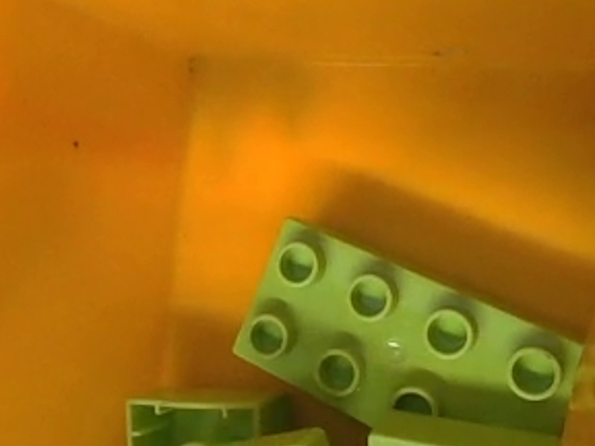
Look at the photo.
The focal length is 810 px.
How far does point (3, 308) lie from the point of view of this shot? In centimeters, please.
14.2 centimeters.

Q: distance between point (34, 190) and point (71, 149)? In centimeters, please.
1.3 centimeters.

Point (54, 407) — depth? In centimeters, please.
16.0 centimeters.

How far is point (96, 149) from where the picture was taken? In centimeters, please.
16.4 centimeters.

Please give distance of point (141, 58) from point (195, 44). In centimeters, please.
1.3 centimeters.

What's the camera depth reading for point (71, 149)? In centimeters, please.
15.6 centimeters.

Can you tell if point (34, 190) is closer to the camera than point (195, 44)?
Yes.

